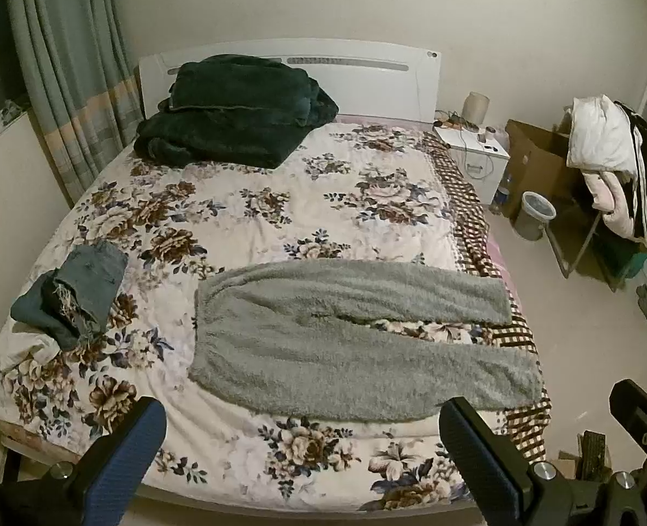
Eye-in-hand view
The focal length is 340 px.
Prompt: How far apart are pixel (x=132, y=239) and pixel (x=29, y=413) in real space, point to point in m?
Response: 0.695 m.

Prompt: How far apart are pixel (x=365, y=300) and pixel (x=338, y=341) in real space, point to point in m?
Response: 0.149 m.

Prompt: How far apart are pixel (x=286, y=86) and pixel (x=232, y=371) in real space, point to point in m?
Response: 1.411 m.

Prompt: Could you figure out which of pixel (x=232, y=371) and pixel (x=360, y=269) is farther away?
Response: Pixel (x=360, y=269).

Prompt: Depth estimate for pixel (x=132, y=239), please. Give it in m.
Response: 1.055 m.

